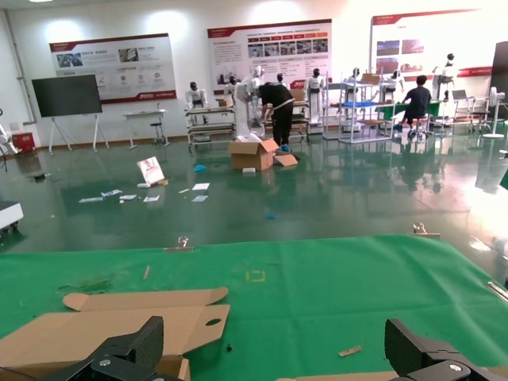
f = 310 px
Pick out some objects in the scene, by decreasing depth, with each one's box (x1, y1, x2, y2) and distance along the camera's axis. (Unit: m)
1. white metal rack: [185, 106, 237, 148]; 6.889 m
2. black stool: [150, 122, 166, 144]; 6.727 m
3. white metal rack: [323, 77, 396, 144]; 6.439 m
4. white humanoid robot: [304, 68, 325, 124]; 6.373 m
5. white humanoid robot: [224, 75, 237, 105]; 6.337 m
6. white humanoid robot: [186, 82, 209, 125]; 6.304 m
7. wall poster board: [208, 19, 332, 94]; 5.991 m
8. white humanoid robot: [236, 66, 265, 136]; 5.976 m
9. wall poster board: [50, 33, 176, 104]; 5.934 m
10. white humanoid robot: [384, 69, 405, 102]; 5.802 m
11. white humanoid robot: [433, 53, 457, 102]; 5.654 m
12. wall poster board: [370, 10, 497, 80]; 5.609 m
13. black flat screen display: [33, 75, 102, 117]; 5.294 m
14. white standing fan: [482, 87, 505, 139]; 5.101 m
15. flattened cardboard box: [229, 140, 279, 171]; 4.452 m
16. flattened cardboard box: [0, 287, 229, 381]; 0.436 m

